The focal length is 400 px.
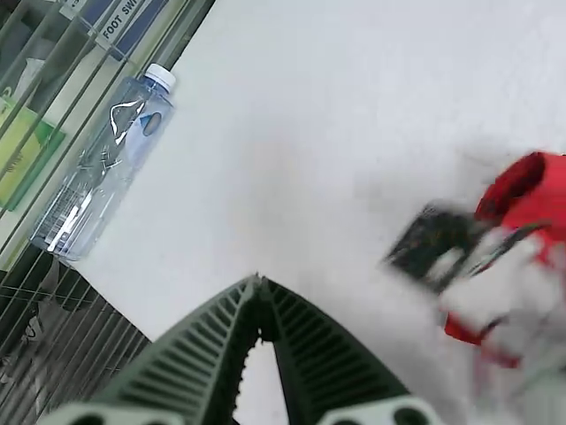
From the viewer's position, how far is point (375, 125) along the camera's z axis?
35.3 centimetres

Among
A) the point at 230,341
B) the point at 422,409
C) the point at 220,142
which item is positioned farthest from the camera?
the point at 220,142

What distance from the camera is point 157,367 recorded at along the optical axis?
8.9 cm

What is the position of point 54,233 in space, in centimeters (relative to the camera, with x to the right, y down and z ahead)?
(-23.4, 2.2, 41.0)

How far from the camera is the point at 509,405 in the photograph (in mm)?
247

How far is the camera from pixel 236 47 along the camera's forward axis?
46.5 cm

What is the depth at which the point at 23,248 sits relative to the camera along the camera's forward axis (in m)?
0.494

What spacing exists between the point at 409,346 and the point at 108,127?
0.365 m

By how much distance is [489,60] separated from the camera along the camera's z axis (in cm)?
32.8

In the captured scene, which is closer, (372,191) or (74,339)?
(372,191)

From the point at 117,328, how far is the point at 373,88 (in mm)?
1194

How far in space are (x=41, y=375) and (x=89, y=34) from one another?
3.609ft

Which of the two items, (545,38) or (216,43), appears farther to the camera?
(216,43)

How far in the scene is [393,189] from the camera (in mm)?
325

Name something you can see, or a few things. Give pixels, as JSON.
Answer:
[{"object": "water bottle", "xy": [107, 169]}]

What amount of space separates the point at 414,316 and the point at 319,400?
22.5 cm

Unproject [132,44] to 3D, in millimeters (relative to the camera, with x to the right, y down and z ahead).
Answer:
(-193, -212, 510)

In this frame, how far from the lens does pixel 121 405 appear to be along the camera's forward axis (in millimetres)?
79
